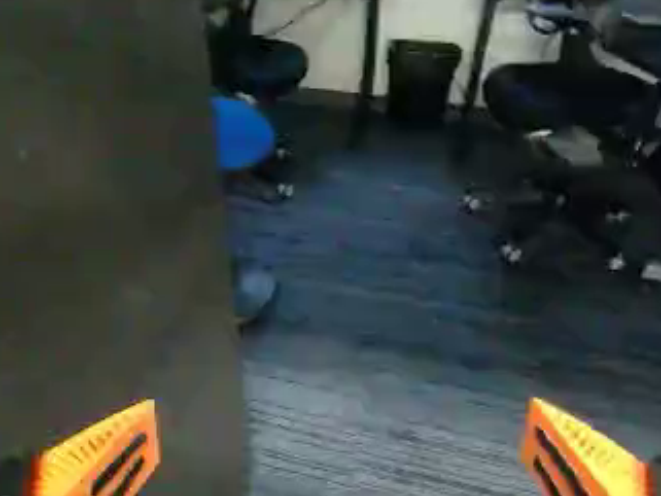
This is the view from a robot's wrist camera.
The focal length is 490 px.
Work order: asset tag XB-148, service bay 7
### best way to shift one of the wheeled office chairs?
Roll it, don't lift it

### Is the bin at column 423, row 81 more than 0.13 metres wide, edge to edge? True or false?
True

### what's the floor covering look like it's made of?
Carpet, probably woven fibre

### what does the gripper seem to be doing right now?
Moving through an office, holding nothing

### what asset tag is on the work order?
The asset tag is XB-148.

